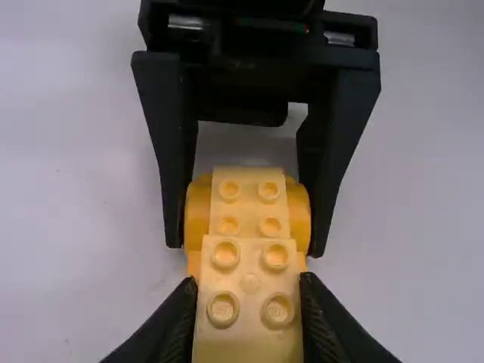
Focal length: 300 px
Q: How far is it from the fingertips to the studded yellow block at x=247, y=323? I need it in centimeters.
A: About 1.2 cm
